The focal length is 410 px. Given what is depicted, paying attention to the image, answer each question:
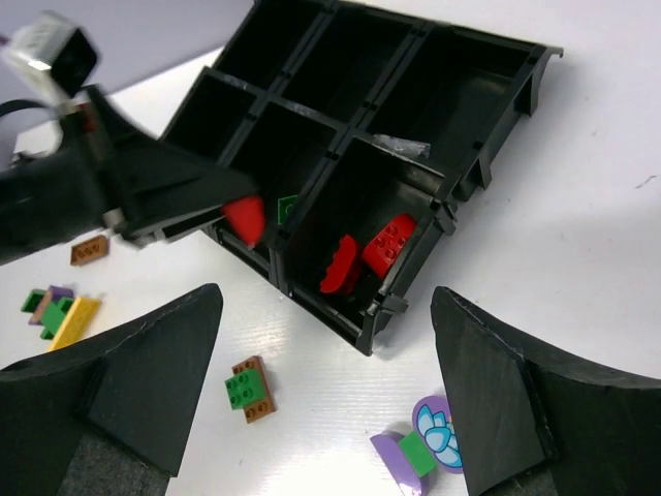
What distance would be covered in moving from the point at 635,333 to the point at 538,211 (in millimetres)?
129

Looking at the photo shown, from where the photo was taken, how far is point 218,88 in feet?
1.700

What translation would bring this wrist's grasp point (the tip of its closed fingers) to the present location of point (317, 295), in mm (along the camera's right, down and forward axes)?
(-16, 31, 261)

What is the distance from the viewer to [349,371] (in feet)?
1.344

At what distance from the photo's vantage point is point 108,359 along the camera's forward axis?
0.081 metres

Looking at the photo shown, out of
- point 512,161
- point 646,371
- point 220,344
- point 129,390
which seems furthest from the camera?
point 220,344

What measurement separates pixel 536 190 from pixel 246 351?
0.351 metres

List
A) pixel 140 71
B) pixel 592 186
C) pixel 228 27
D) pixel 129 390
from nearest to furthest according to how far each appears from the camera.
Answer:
pixel 129 390 → pixel 592 186 → pixel 228 27 → pixel 140 71

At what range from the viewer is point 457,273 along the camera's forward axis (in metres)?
0.396

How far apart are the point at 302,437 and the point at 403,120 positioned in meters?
0.346

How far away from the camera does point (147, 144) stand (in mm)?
263

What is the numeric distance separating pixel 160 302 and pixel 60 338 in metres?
0.155

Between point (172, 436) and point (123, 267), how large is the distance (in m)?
0.540

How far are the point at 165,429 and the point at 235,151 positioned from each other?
378 mm

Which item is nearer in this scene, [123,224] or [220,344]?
[123,224]

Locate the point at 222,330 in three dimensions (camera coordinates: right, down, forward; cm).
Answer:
(-13.9, 10.0, 48.3)

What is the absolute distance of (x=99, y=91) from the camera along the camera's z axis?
25.5 cm

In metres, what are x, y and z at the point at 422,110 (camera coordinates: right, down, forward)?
(0.095, -0.153, 0.455)

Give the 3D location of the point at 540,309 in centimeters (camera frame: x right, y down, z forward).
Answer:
(17.9, 5.6, 35.8)

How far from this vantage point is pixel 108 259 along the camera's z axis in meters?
0.596

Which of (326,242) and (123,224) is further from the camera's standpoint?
(326,242)

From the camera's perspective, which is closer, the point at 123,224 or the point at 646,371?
the point at 123,224

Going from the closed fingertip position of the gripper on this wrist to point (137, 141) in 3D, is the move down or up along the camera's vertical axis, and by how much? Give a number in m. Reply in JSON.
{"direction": "up", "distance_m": 0.087}

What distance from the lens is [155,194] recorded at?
262 mm

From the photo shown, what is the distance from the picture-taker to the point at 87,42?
0.905 feet

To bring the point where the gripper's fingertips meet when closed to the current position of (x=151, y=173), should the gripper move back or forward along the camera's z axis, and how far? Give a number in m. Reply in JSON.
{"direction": "forward", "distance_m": 0.113}

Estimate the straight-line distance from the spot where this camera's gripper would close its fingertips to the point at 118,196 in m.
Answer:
0.172
